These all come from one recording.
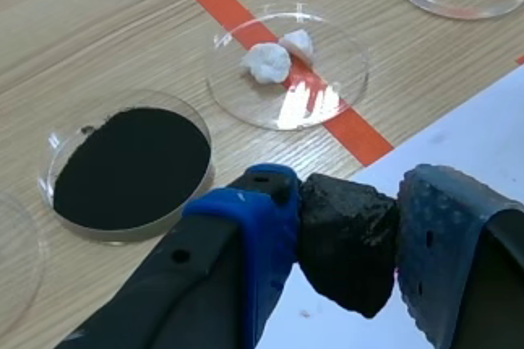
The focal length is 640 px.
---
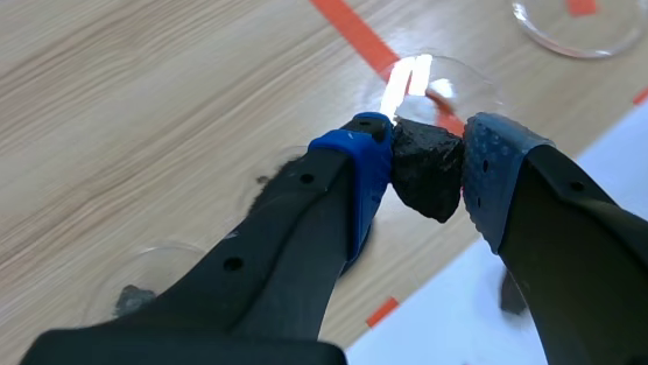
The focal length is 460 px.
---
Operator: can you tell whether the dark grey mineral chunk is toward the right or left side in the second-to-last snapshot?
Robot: Right
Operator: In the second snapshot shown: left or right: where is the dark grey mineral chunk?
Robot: Right
